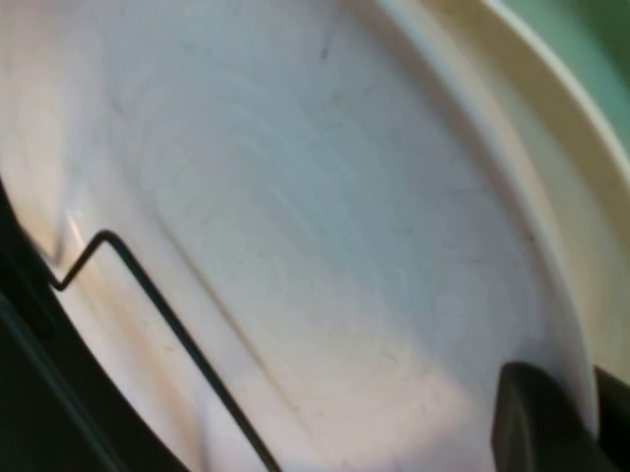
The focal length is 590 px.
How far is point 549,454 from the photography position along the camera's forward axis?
8.3 cm

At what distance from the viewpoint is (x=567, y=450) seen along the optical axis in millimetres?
84

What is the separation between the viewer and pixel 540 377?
4.16 inches

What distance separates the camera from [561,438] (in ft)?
0.284

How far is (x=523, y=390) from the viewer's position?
101mm

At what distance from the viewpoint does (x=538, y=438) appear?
0.285 feet

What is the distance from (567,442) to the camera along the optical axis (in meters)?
0.086
